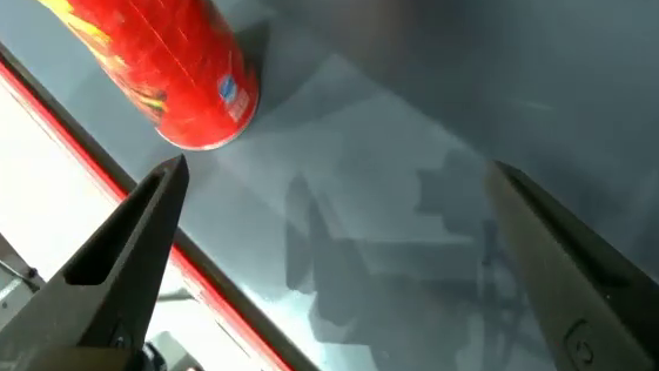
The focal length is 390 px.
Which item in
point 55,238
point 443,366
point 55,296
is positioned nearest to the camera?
point 55,296

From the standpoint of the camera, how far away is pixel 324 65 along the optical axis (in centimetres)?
25.0

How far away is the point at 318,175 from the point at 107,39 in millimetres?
129

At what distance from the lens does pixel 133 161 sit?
236 mm

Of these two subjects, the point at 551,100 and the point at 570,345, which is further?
the point at 551,100

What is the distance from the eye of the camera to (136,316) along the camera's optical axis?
3.22 inches

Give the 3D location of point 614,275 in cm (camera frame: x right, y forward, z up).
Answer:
(5.8, 8.0, -1.8)

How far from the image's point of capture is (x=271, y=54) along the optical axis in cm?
25.5

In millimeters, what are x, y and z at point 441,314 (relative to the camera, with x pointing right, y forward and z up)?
(57, 201, -67)

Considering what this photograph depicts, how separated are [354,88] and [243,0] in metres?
0.109

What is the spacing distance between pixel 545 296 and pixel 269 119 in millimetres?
186

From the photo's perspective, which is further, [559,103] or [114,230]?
[559,103]

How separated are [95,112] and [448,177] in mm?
231

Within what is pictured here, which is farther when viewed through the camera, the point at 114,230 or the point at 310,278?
the point at 310,278

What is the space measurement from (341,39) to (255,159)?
10.0cm

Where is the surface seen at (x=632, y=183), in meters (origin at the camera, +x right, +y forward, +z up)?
(0.165, 0.215, 0.001)

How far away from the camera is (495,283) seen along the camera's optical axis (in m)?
0.204

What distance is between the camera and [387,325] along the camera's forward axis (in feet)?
0.659

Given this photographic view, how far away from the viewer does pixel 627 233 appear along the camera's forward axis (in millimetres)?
207

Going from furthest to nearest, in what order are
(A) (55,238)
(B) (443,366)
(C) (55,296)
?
(A) (55,238) > (B) (443,366) > (C) (55,296)

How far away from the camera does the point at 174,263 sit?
21.7cm

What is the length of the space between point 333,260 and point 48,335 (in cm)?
16.0

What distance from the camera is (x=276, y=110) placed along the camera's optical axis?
0.242 m
